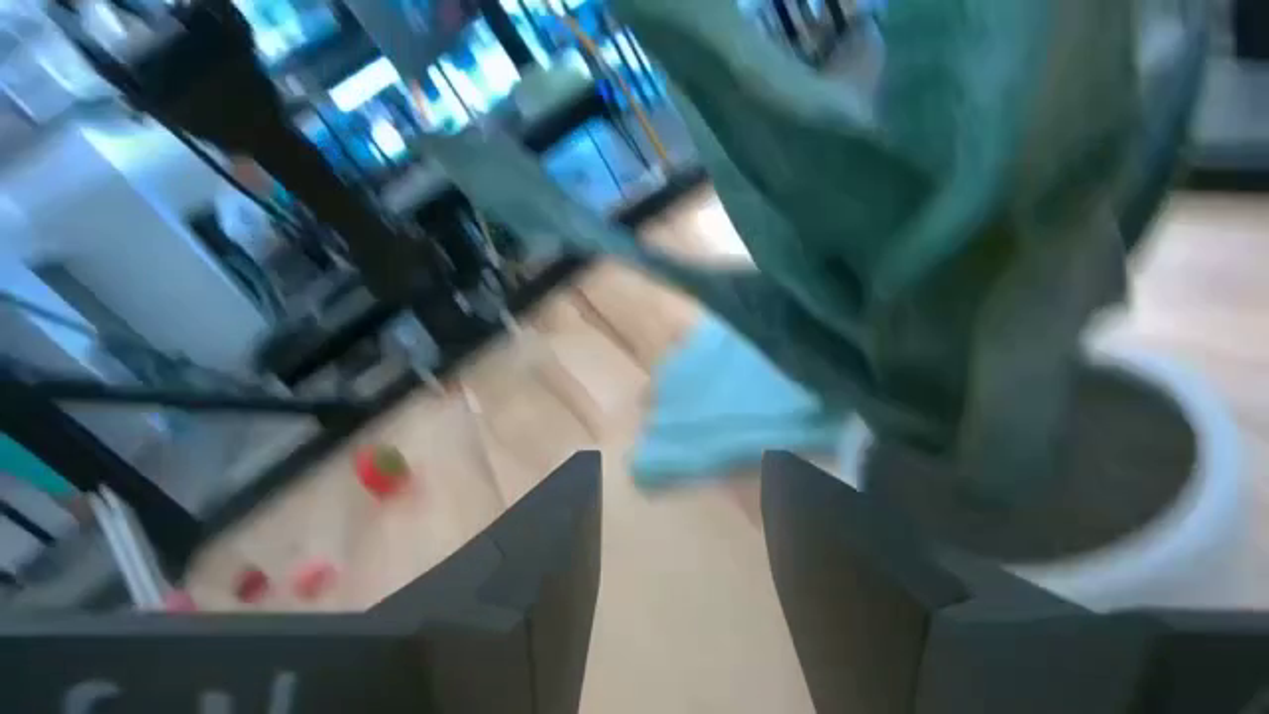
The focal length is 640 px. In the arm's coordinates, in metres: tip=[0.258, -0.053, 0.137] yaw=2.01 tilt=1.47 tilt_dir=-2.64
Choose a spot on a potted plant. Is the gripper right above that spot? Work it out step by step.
Potted plant: at (998, 457)
Where the gripper would land: below the image
Offset right in the image ≈ 0.053 m
Offset up in the image ≈ 0.034 m
Image right, in the arm's axes = (cos(yaw), sin(yaw)) = (cos(2.01), sin(2.01)) = (-0.425, 0.905)
Image up, in the arm's axes = (-sin(yaw), cos(yaw)) = (-0.905, -0.425)
Move = offset right × image right + offset up × image up = 0.053 × (-0.425, 0.905) + 0.034 × (-0.905, -0.425) = (-0.053, 0.034) m
Target = tip + move = (0.258, -0.053) + (-0.053, 0.034) = (0.205, -0.019) m
Length of the move = √((-0.053)² + 0.034²) = 0.063 m
Lined up (within 0.02 m)? 0.063 ≥ 0.02, so no
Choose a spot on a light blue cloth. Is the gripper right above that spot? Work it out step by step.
Light blue cloth: at (728, 413)
Where the gripper would land: below the image
Offset right in the image ≈ -0.029 m
Offset up in the image ≈ 0.223 m
Image right, in the arm's axes = (cos(yaw), sin(yaw)) = (cos(2.01), sin(2.01)) = (-0.425, 0.905)
Image up, in the arm's axes = (-sin(yaw), cos(yaw)) = (-0.905, -0.425)
Move = offset right × image right + offset up × image up = -0.029 × (-0.425, 0.905) + 0.223 × (-0.905, -0.425) = (-0.189, -0.121) m
Target = tip + move = (0.258, -0.053) + (-0.189, -0.121) = (0.069, -0.174) m
Length of the move = √((-0.189)² + (-0.121)²) = 0.224 m
Lined up (within 0.02 m)? 0.224 ≥ 0.02, so no
